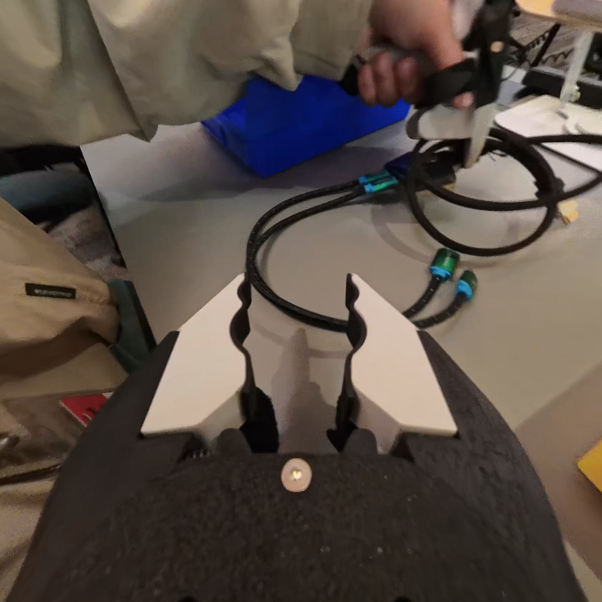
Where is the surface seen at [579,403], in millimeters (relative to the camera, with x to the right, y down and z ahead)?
(193, 71, 175)

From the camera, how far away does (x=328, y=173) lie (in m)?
0.326

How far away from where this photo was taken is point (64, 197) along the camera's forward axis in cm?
28.3

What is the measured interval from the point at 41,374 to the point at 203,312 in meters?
0.181

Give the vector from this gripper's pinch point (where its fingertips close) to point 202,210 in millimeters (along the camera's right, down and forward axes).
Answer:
(-114, -90, 141)

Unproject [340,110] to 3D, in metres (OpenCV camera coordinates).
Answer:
(0.048, -0.235, 0.312)

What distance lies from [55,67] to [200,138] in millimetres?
215

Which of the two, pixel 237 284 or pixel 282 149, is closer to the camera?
pixel 237 284

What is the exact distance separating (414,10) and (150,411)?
0.311m

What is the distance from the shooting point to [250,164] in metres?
0.305

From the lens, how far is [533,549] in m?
0.043

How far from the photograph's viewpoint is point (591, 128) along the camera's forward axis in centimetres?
34.2

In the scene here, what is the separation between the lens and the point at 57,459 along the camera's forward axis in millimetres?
159

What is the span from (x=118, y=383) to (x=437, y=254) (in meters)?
0.316

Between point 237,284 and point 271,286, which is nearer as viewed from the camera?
point 237,284

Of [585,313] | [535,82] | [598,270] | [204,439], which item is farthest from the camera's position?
[535,82]

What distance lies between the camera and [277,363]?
19.5 centimetres

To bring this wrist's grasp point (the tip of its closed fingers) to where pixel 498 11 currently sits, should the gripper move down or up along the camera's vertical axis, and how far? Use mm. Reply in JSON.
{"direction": "up", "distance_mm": 191}

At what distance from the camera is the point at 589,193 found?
0.950 ft

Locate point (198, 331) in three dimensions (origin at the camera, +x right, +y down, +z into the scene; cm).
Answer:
(-3.7, 1.1, 9.1)

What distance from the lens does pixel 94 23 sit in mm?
181

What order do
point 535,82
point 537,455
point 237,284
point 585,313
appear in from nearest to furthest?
point 237,284
point 537,455
point 585,313
point 535,82

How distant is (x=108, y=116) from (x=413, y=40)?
0.875ft

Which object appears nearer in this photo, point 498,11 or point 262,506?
point 262,506

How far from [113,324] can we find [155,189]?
176mm

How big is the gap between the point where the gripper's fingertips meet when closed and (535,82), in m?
0.582

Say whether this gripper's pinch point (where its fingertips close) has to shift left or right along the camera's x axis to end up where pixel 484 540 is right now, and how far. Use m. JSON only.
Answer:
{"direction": "right", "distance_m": 0.031}
